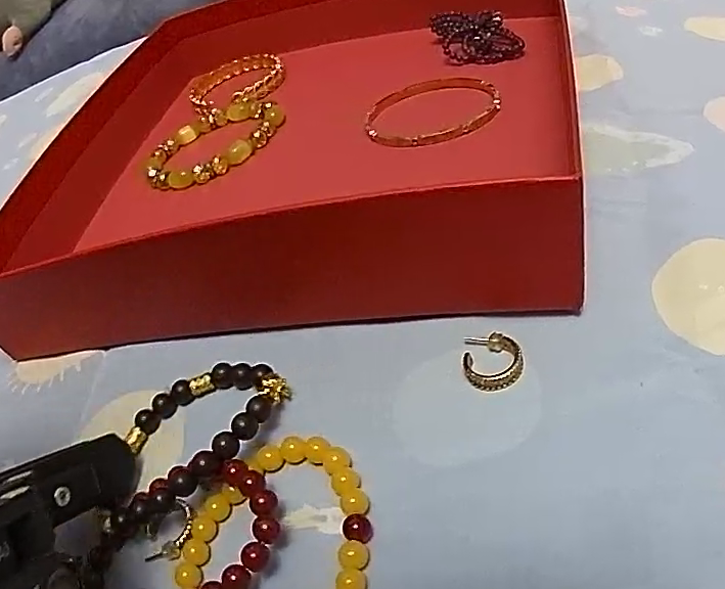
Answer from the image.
[request] What's the range from the camera to the spot at pixel (163, 40) in cm? Tell me briefly.
[reply] Close to 37.5 cm.
[request] What's the range from the camera to the spot at pixel (455, 101) in cm? Tell me briefly.
[reply] Close to 28.8 cm.
[request] What's the range from the camera to the spot at pixel (283, 166) in cm? Tell me briefly.
[reply] Close to 28.7 cm.
[request] What's the range from the camera to the spot at pixel (315, 258) in cm? Tell me briefly.
[reply] Close to 18.4 cm.
[request] What's the range from the camera to the spot at pixel (64, 18) in cm? Tell me briefly.
[reply] Close to 100.6 cm.
[request] What's the range from the camera to the spot at pixel (322, 567) in cm? Tell me briefly.
[reply] Close to 15.1 cm.
[request] So how far away from us is the spot at pixel (403, 44) in this picture in cm? Tell me briefly.
[reply] Roughly 34.9 cm from the viewpoint.
